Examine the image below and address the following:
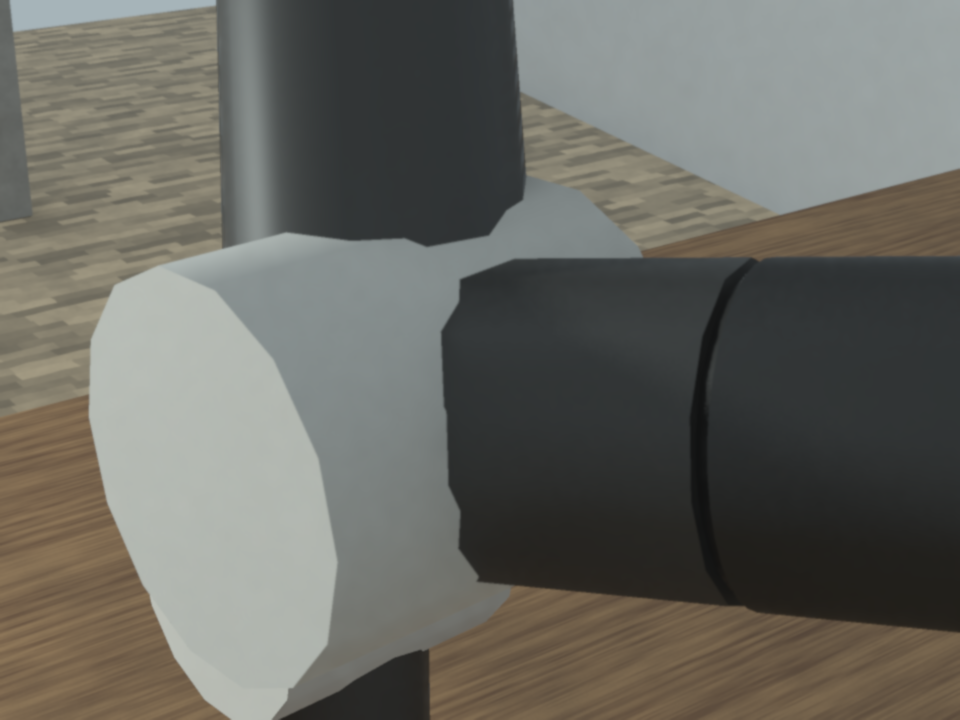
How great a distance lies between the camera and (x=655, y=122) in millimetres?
3923

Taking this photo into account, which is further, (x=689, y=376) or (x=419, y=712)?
(x=419, y=712)

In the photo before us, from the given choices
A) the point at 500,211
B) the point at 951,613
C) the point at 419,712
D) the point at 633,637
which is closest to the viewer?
the point at 951,613

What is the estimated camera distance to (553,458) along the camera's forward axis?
0.265 m

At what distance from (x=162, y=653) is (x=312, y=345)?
1.545ft

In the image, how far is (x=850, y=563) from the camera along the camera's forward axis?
0.247 meters

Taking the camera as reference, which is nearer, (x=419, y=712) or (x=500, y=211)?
(x=500, y=211)

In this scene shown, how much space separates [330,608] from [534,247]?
7.5 cm

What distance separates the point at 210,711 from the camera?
2.192 feet

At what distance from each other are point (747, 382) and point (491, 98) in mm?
86

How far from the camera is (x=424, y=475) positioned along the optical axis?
0.891 ft

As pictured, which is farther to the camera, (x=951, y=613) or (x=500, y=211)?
(x=500, y=211)

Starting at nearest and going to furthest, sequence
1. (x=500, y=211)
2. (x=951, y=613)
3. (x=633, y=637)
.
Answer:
1. (x=951, y=613)
2. (x=500, y=211)
3. (x=633, y=637)

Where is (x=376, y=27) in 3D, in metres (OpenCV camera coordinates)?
(-0.018, -0.059, 0.301)

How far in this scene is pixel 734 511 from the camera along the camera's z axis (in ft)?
0.827

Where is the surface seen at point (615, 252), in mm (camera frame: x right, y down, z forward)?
(24, -19, 306)

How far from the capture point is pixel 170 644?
499 millimetres

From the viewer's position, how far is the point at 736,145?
363.4 cm

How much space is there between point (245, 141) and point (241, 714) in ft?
0.724

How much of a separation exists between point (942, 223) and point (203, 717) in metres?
0.764

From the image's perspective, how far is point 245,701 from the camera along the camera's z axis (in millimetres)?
473

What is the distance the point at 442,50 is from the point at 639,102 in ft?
12.234

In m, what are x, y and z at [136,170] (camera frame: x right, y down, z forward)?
(-0.774, -0.427, 3.843)
